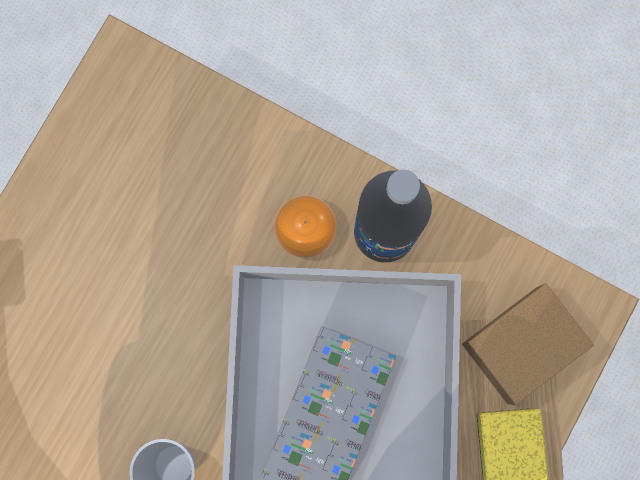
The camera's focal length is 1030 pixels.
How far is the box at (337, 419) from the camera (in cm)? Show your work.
True size: about 9.3 cm
Opposite edges: (291, 401), (366, 431)
Size in pixels = sqrt((366 - 291)^2 + (431 - 401)^2) = 81 px
Depth = focal length * true size / size in pixels = 1030 * 9.3 / 81 = 118.3 cm
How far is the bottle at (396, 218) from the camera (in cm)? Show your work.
True size: about 7.2 cm
Opposite edges: (361, 195), (419, 234)
Size in pixels = sqrt((419 - 361)^2 + (234 - 195)^2) = 70 px
Depth = focal length * true size / size in pixels = 1030 * 7.2 / 70 = 105.9 cm
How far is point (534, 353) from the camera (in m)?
1.176
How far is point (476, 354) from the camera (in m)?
1.183
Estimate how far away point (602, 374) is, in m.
1.914
